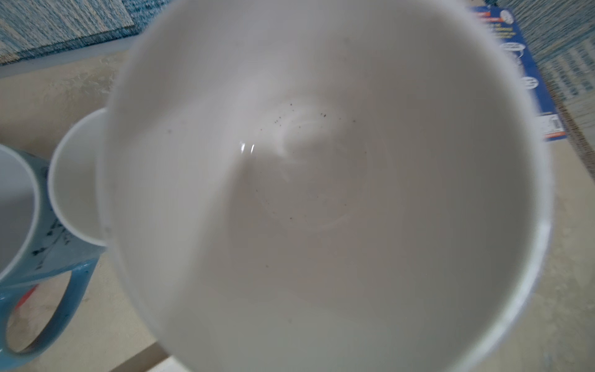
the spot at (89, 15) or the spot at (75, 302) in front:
the spot at (75, 302)
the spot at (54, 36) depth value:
0.242 m
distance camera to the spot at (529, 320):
0.242 m
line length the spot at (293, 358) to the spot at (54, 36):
0.387 m
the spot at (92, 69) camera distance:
0.238 m
